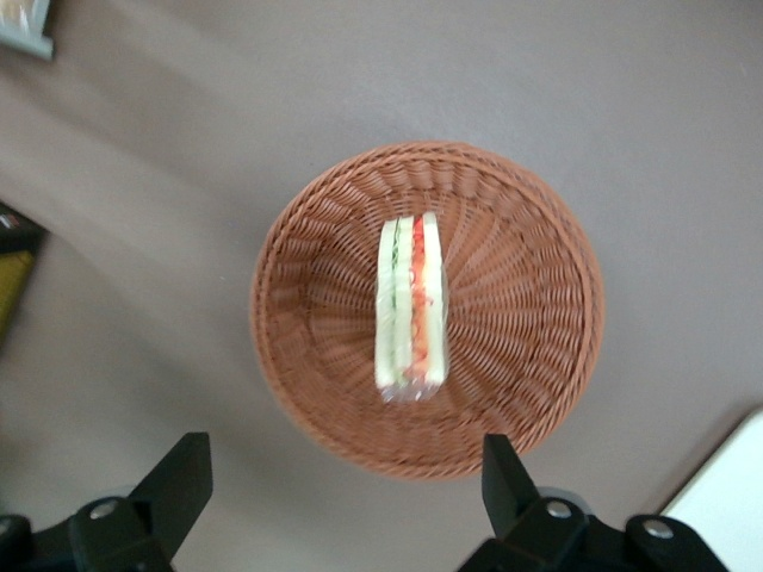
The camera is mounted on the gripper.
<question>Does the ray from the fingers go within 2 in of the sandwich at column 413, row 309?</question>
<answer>yes</answer>
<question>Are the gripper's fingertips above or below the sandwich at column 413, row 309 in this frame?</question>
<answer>below</answer>
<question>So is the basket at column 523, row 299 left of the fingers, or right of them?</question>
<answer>right</answer>
